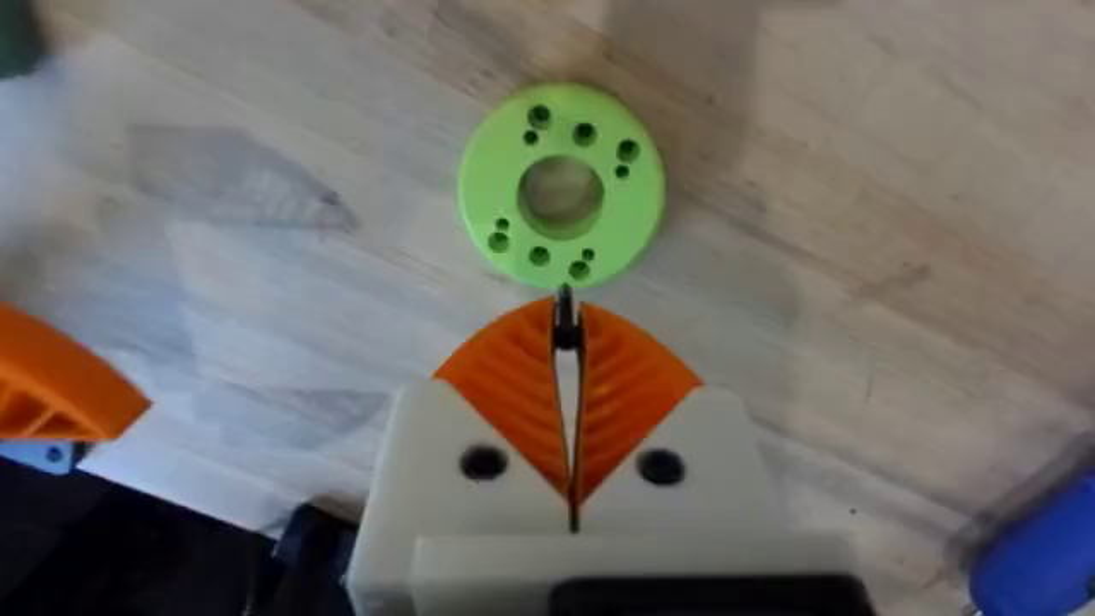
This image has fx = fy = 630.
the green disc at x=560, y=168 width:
3.4 inches
